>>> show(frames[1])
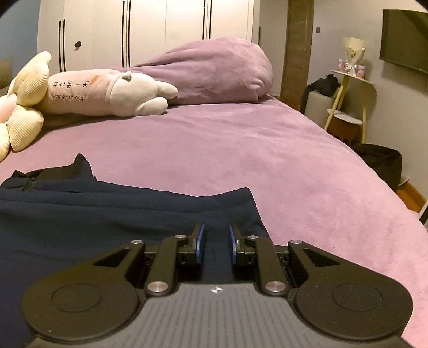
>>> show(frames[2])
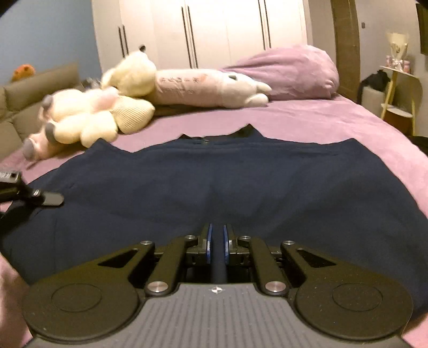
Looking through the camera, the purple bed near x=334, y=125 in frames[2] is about 46.0 cm away.
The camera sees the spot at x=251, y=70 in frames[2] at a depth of 73.6 cm.
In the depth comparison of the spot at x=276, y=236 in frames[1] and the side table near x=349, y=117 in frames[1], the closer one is the spot at x=276, y=236 in frames[1].
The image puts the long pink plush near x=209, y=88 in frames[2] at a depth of 65.1 cm.
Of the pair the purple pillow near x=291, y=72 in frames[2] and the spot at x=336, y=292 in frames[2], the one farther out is the purple pillow near x=291, y=72 in frames[2].
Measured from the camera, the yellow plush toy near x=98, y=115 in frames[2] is 63.1 cm away.
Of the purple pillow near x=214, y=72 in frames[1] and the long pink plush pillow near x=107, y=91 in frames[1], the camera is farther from the purple pillow.
